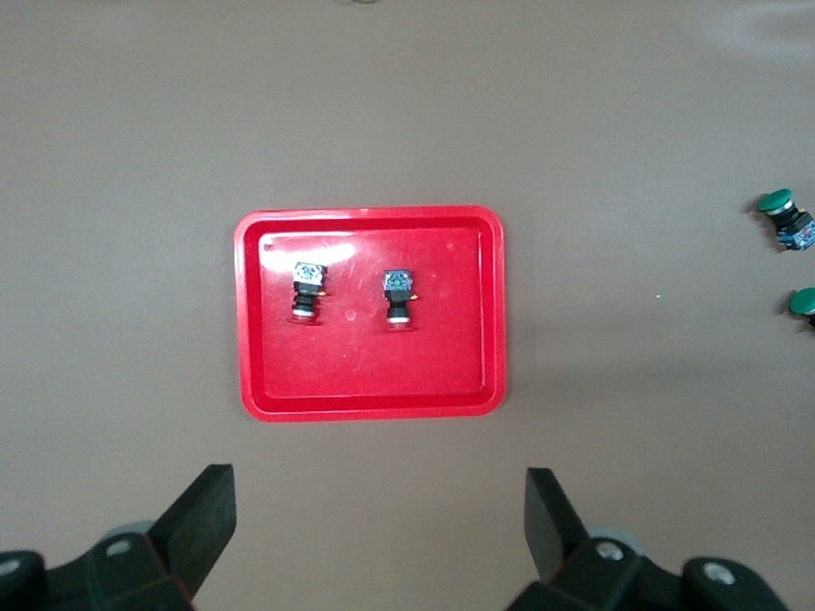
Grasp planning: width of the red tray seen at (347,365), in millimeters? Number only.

332

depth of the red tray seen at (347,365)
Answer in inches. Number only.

25.4

